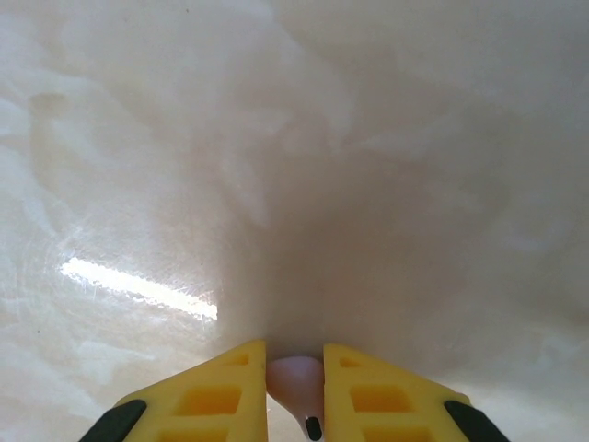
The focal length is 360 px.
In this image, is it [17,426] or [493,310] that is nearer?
[493,310]

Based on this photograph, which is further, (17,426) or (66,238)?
(17,426)

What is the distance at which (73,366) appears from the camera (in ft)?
0.330

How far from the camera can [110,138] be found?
8.0cm

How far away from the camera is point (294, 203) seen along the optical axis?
0.269 feet

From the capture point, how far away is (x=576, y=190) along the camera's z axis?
77mm

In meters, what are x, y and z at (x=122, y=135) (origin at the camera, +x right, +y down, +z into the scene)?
(-0.038, -0.020, 0.080)

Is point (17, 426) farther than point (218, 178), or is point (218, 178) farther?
point (17, 426)

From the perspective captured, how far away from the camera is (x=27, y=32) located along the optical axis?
7.5 cm

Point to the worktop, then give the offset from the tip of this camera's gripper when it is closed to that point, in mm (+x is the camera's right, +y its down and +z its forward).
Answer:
[368, 185], offset (16, -44, -14)

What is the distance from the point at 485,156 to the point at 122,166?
80 mm

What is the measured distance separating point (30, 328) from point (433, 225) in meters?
0.108

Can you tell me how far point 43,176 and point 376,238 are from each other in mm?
79

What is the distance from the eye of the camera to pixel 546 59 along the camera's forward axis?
0.228 feet

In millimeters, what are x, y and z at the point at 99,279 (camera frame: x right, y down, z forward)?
(-50, 14, 91)

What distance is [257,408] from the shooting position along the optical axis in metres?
0.064

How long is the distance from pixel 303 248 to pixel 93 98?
0.186ft

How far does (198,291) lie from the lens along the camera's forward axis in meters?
0.090
